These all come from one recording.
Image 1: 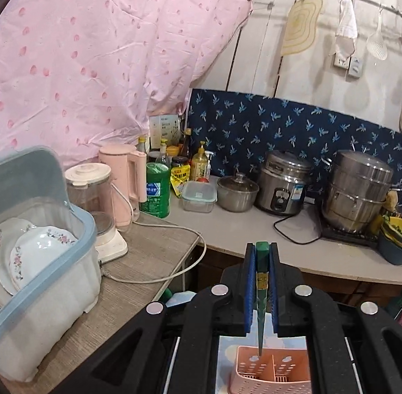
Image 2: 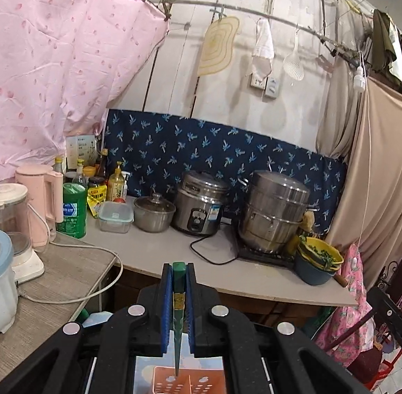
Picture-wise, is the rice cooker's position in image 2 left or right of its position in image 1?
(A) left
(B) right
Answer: A
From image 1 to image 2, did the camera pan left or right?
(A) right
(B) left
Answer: A
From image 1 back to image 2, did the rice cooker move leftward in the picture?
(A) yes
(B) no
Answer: A
